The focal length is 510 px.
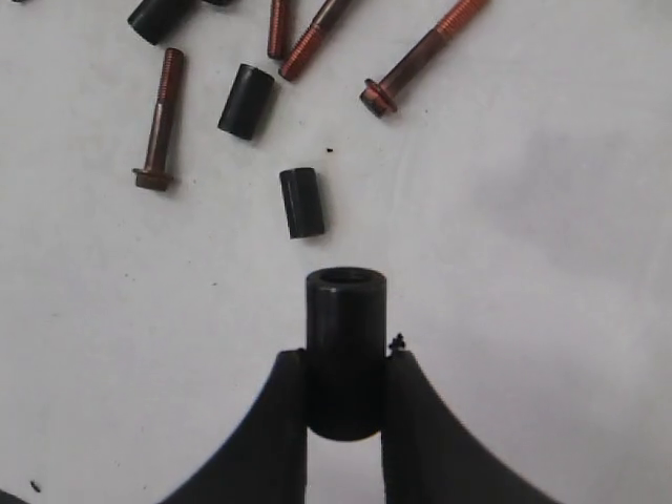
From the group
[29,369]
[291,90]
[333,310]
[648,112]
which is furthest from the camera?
[29,369]

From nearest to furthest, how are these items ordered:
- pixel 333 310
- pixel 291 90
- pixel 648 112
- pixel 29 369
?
pixel 333 310, pixel 648 112, pixel 291 90, pixel 29 369

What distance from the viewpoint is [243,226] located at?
0.277 meters

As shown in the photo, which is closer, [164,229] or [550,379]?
[550,379]

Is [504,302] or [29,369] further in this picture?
[29,369]

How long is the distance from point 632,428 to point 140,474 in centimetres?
25.7

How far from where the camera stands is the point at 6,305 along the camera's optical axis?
12.18 inches

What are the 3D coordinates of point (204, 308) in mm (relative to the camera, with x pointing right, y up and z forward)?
(-75, -43, 283)

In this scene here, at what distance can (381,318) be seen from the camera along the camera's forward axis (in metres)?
0.115

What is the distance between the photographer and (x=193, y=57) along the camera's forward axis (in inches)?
11.05

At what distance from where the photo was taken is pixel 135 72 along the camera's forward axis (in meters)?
0.288

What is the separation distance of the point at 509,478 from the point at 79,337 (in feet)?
0.941

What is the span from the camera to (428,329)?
258 millimetres

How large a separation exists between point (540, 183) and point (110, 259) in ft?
0.763

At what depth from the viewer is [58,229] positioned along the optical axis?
0.986 feet

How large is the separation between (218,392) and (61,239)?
0.127 metres

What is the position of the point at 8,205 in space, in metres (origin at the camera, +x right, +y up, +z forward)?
(-0.196, 0.014, 0.307)

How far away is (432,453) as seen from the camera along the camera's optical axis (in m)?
0.079

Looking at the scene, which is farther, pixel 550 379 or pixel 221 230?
pixel 221 230

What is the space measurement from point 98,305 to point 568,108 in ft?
0.882

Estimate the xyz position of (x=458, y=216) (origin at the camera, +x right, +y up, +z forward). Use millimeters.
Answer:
(57, 6, 254)

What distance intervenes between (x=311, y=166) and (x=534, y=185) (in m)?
0.110

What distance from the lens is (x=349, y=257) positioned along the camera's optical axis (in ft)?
0.872
